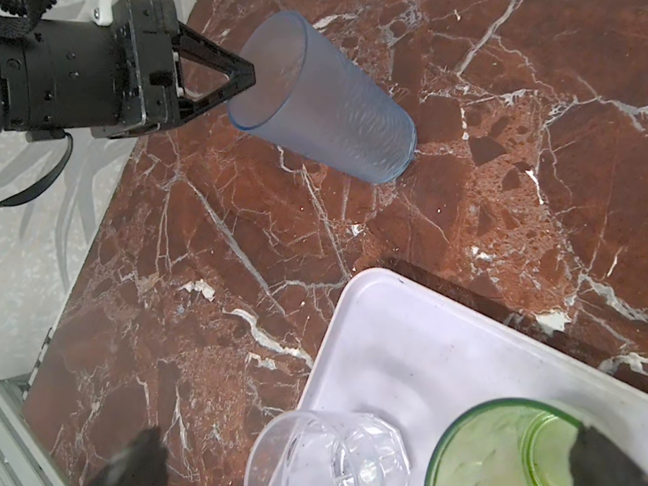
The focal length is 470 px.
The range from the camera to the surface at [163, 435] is 50.3 centimeters.
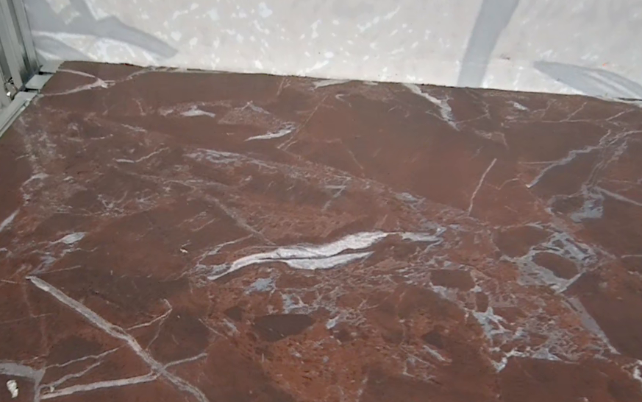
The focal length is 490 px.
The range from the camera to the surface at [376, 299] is 24.6 centimeters.
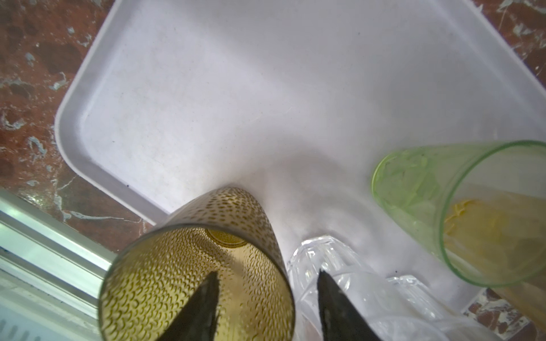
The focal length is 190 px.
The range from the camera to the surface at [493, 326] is 21.2 centimeters.
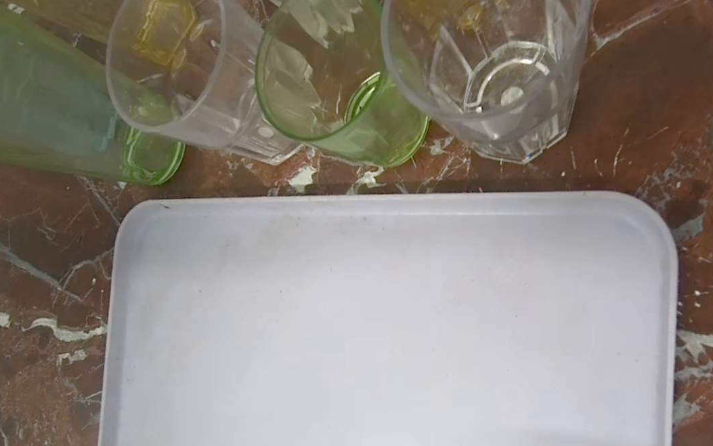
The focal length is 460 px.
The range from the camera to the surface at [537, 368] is 22.7 centimeters.
